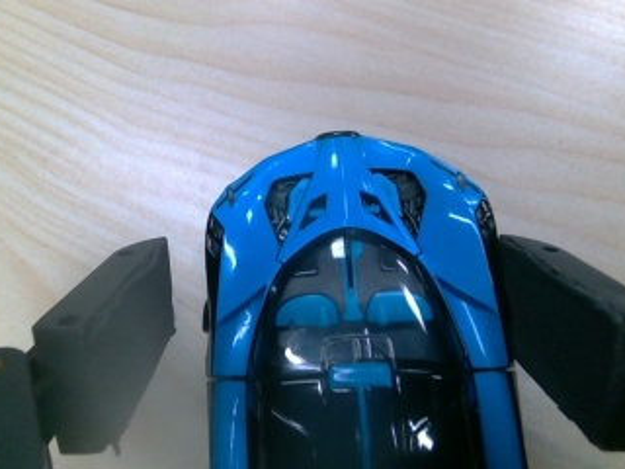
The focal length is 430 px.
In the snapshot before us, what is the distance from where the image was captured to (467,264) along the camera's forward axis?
7.8cm

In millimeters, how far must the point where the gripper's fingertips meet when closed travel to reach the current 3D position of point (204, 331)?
39

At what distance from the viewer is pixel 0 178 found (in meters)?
0.135

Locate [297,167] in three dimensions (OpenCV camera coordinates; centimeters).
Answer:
(-0.3, -1.3, 8.5)

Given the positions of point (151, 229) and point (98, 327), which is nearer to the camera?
point (98, 327)

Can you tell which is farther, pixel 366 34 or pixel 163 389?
pixel 366 34

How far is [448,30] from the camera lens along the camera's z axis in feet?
0.469

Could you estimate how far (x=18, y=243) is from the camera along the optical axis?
12.7 cm

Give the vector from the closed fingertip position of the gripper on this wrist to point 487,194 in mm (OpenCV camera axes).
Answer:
(46, -18, 12)

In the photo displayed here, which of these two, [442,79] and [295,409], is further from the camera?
[442,79]

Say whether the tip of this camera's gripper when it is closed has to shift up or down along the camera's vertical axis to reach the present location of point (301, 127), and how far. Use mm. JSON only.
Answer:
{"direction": "up", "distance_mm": 40}

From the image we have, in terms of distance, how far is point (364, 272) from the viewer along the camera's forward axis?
77mm

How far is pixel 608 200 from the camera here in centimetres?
12.2

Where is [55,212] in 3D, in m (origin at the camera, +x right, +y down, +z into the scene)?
(-0.081, -0.007, 0.130)

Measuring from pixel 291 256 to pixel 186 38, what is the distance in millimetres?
109

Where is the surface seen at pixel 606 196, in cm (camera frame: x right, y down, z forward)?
(8.3, -1.1, 12.3)

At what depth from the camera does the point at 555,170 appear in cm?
12.6

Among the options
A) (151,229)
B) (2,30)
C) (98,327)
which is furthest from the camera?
(2,30)

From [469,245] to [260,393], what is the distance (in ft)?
0.151

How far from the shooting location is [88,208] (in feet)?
0.426

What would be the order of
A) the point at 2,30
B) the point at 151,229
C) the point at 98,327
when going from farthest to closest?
the point at 2,30
the point at 151,229
the point at 98,327

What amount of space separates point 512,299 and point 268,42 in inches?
4.48

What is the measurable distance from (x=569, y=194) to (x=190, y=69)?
0.125 metres

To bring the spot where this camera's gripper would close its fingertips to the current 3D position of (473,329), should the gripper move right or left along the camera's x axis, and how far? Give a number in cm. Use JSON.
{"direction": "right", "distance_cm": 2.4}

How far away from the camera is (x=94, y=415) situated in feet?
0.216

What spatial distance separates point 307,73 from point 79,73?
81 mm
